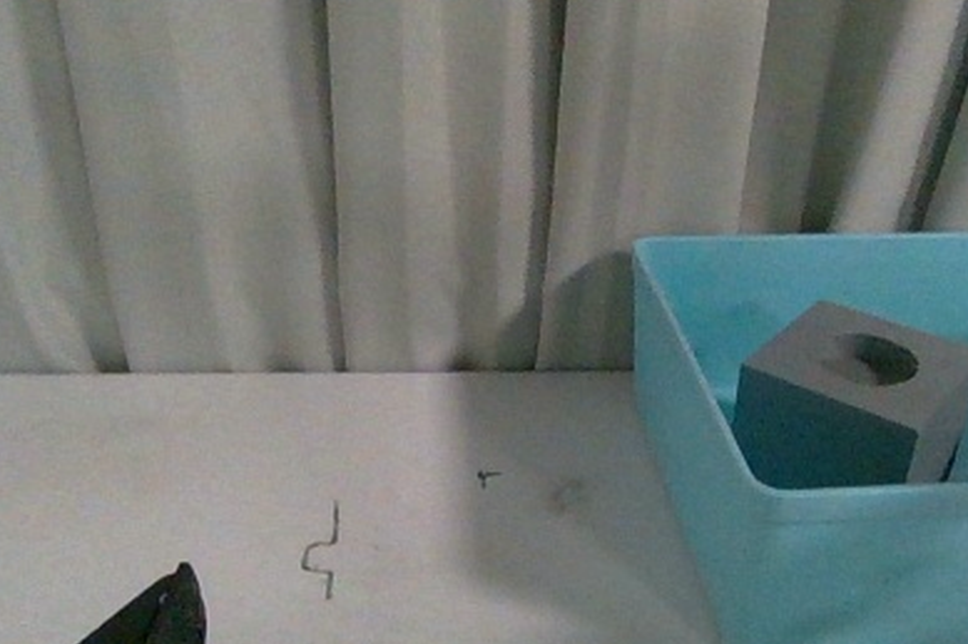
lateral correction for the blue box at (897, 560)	Right
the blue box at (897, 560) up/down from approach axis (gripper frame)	18.9 cm down
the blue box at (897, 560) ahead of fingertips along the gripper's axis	22.4 cm
